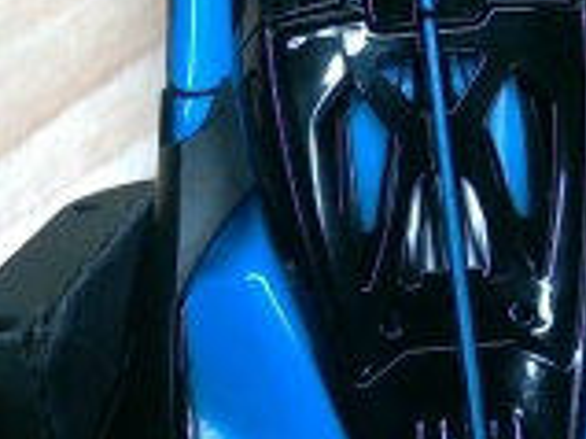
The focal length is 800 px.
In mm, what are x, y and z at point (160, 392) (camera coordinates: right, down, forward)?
(-13, 17, 81)

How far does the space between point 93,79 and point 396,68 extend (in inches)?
2.48

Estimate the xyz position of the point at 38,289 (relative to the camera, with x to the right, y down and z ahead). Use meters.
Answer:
(-0.024, 0.007, 0.078)

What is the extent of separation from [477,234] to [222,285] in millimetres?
26

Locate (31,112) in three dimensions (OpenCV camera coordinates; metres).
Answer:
(-0.040, -0.016, 0.131)

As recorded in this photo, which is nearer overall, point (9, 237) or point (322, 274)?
point (322, 274)

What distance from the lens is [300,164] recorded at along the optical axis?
85mm

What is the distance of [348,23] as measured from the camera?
8.9 cm

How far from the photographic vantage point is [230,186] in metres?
0.09

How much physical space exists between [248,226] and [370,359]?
0.02m

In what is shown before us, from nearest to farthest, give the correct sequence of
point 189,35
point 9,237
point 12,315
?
1. point 12,315
2. point 189,35
3. point 9,237

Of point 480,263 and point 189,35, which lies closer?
point 480,263

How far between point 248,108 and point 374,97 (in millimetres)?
14

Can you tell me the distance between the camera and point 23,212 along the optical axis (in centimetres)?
12.3

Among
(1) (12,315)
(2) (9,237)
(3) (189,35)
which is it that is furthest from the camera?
(2) (9,237)

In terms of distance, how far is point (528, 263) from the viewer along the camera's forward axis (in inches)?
3.05

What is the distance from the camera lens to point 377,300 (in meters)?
0.08

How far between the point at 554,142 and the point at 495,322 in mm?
21

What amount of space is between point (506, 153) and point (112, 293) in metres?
0.04

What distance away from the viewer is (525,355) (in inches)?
2.93

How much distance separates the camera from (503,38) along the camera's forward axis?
86 mm

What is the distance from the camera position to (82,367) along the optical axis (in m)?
0.08

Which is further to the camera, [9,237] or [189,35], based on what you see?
[9,237]
